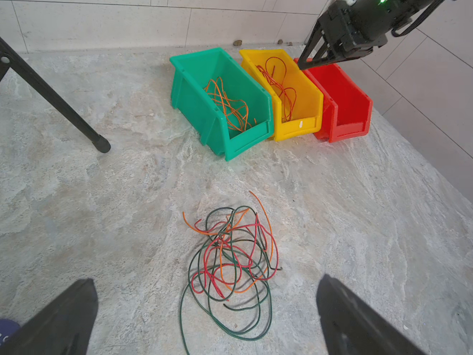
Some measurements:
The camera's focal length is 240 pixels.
Looking down from my wrist, is the green bin @ (x=200, y=66) off to my left? -> Yes.
Lateral offset direction of the yellow bin @ (x=307, y=111) relative to the TCP: left or right? -> Right.
How far does the arm still need to advance before the fingertips are even with the yellow bin @ (x=307, y=111)? -> 39.7 centimeters.
What depth does the camera see the green bin @ (x=200, y=66) at? -> 44.2 centimeters.
